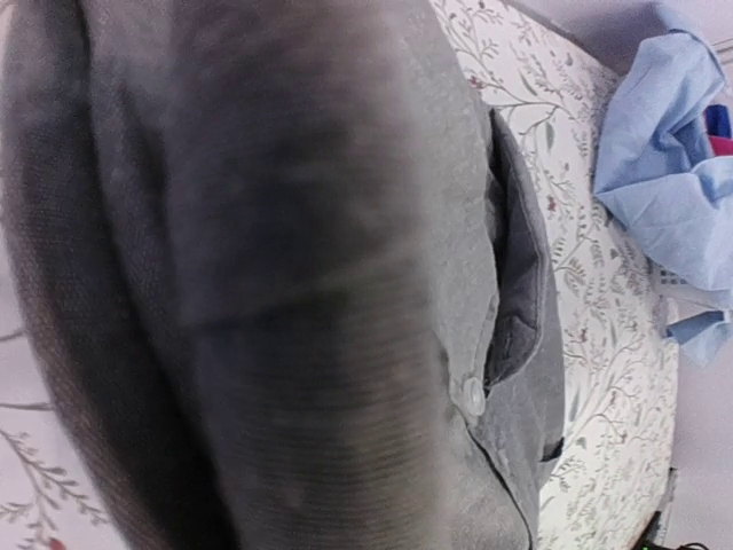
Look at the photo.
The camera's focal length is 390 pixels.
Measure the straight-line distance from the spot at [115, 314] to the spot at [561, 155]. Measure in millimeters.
about 326 mm

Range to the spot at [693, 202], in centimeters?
about 25.2 cm

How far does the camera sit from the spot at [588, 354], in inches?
about 11.5 in

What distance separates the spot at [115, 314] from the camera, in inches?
about 4.7 in

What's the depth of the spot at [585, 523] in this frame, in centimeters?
about 30.0 cm

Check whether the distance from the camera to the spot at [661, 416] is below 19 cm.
no

